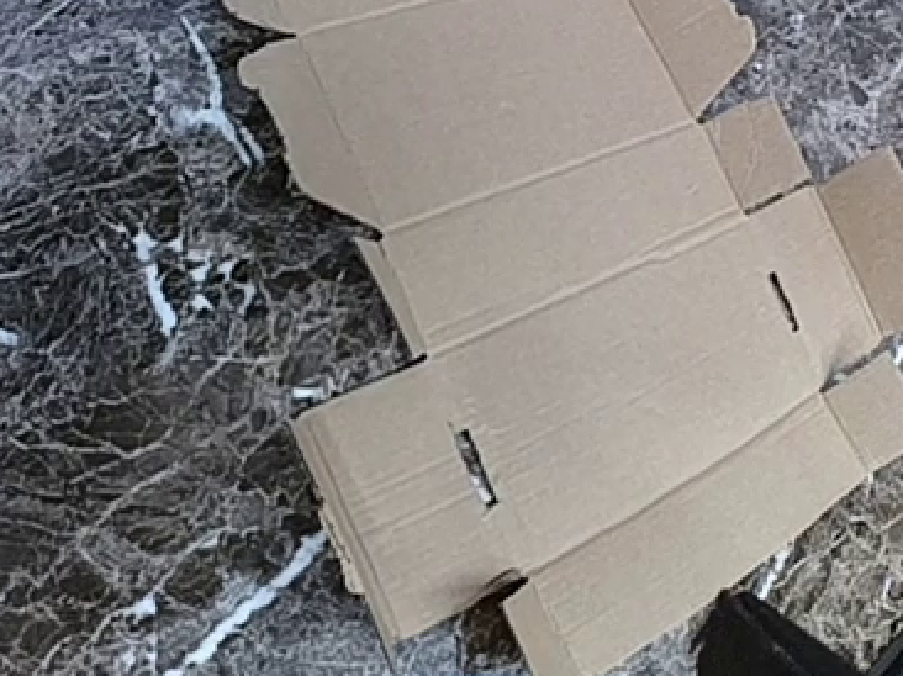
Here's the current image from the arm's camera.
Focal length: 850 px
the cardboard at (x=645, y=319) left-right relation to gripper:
right
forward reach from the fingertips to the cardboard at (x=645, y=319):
227 millimetres
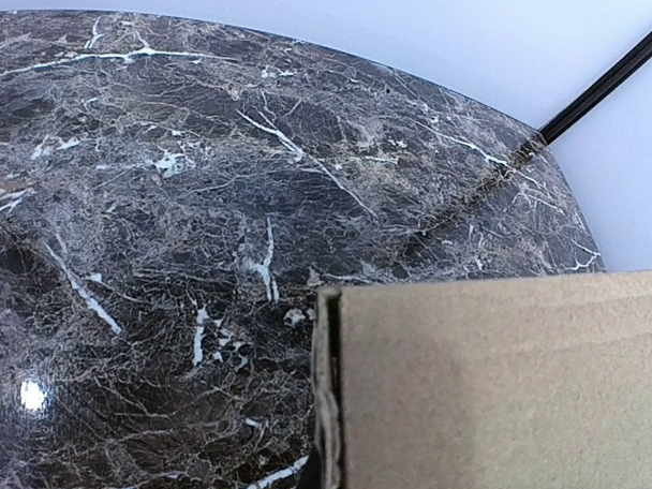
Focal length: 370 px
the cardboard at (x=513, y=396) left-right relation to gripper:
right
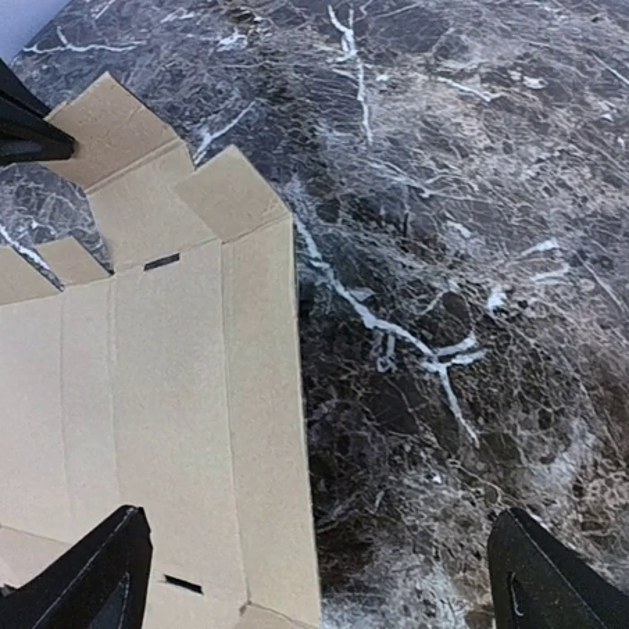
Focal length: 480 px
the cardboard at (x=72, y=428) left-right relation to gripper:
left
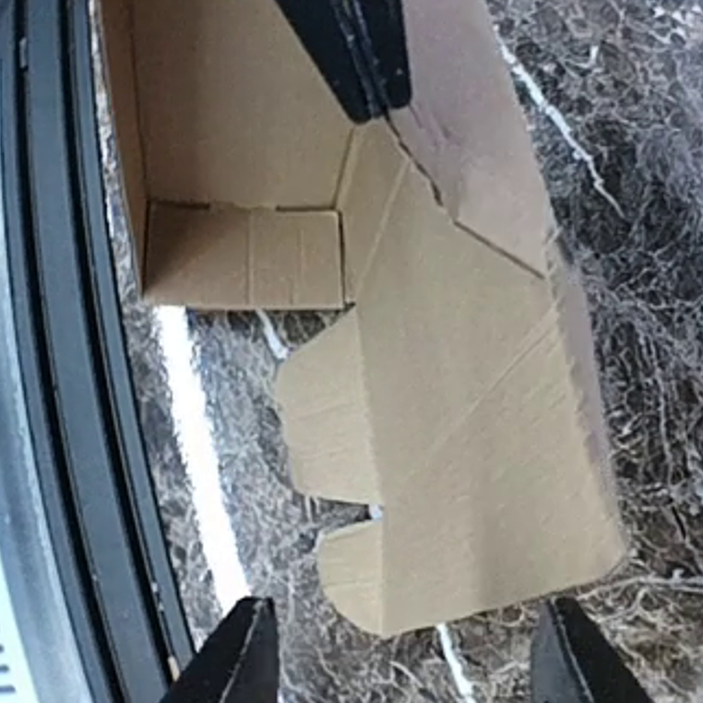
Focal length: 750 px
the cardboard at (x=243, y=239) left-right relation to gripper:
left
